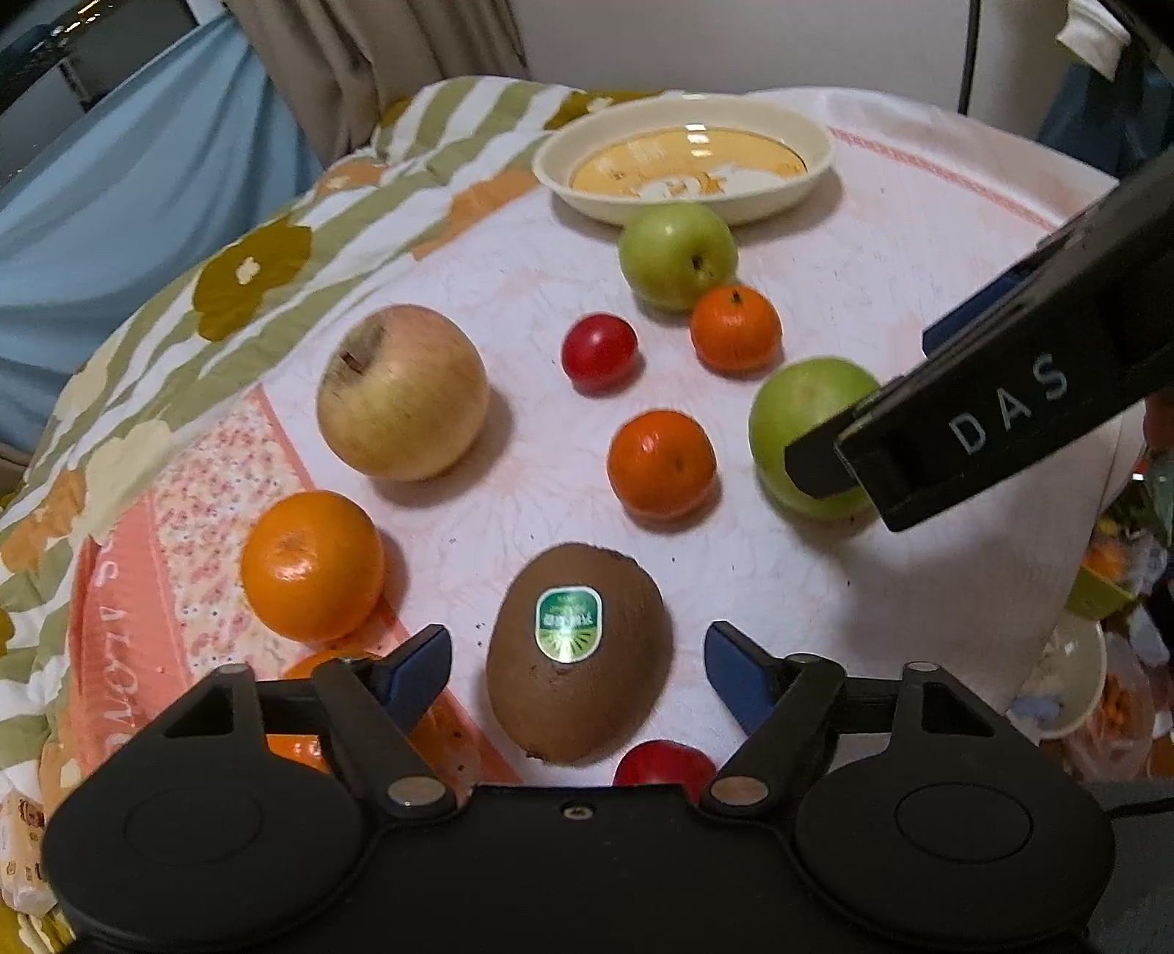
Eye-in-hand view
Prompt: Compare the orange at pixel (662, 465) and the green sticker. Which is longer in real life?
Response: The orange.

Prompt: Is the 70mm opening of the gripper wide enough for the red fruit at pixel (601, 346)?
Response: Yep.

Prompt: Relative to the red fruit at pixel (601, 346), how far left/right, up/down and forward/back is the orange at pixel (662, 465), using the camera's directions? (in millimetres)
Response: 17mm right, then 53mm down, then 44mm back.

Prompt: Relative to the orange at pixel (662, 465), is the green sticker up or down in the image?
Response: Down.

